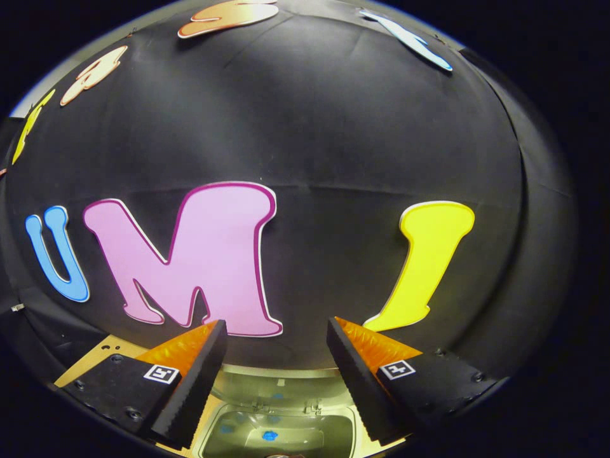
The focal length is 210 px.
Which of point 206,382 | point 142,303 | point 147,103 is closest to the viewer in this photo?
point 206,382

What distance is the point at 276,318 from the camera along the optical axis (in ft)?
1.00

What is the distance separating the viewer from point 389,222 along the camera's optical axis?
0.859 feet

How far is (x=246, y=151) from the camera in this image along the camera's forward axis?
0.721 ft

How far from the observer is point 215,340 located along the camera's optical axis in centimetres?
10.1

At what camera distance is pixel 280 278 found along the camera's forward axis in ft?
0.91

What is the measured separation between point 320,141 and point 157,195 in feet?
0.74

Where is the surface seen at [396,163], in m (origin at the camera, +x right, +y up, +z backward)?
(0.124, 0.098, -0.238)

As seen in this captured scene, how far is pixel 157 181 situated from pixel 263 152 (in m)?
0.15

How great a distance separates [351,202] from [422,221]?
11.5cm

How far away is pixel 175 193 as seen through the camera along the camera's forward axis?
22.1 cm

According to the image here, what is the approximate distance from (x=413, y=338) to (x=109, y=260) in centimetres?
70.8

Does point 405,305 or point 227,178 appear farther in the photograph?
point 405,305

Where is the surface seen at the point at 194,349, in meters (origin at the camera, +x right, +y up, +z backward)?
(-0.059, -0.077, -0.083)

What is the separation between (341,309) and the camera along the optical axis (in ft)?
1.02

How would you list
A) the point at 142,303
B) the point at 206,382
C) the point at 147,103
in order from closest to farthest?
the point at 206,382
the point at 147,103
the point at 142,303

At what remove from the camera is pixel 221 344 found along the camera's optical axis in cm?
11.0

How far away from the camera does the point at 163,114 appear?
0.18 m

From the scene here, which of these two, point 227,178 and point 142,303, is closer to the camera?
point 227,178

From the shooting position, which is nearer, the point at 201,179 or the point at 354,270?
the point at 201,179

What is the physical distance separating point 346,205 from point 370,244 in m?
0.07

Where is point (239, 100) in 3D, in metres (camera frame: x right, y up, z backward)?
(-0.073, 0.184, -0.198)

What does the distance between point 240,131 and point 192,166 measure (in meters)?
0.08
